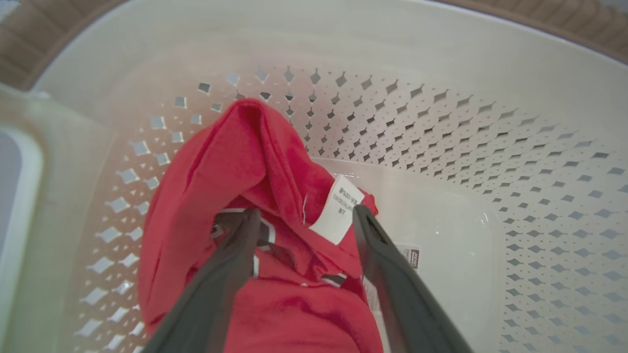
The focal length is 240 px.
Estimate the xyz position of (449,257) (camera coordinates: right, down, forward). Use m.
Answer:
(0.116, 0.074, 0.202)

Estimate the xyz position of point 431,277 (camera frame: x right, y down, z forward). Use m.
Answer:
(0.100, 0.091, 0.201)

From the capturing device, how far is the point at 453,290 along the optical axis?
0.653 ft

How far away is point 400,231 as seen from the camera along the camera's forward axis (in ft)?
0.682

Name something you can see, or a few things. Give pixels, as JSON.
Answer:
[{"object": "small white label", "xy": [338, 208]}, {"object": "small cream-white perforated plastic basket", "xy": [441, 146]}]

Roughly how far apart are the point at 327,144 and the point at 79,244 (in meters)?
0.154

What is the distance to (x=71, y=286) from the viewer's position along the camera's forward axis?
0.114 metres

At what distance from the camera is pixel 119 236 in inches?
5.40

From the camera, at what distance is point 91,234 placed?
0.401 ft

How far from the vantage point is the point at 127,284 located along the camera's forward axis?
14.3 cm

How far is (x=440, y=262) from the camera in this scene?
0.202 metres

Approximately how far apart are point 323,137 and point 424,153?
0.243 feet

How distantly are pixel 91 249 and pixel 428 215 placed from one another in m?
0.231

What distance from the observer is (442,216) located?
7.98 inches
